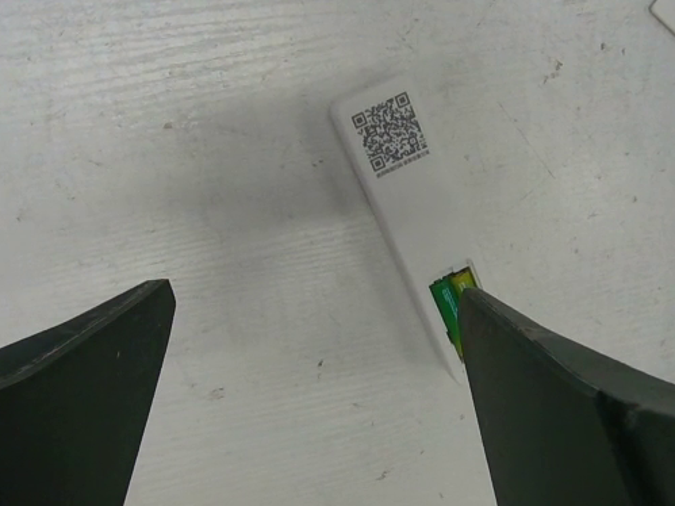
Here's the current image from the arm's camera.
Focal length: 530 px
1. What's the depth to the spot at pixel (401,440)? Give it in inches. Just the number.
11.5
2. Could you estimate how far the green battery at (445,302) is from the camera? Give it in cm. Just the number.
24.8
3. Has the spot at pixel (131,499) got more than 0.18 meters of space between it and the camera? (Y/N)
Y
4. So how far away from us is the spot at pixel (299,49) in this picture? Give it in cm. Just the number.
22.3
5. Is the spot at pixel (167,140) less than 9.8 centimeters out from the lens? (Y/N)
N
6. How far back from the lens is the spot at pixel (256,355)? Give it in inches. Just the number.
10.3
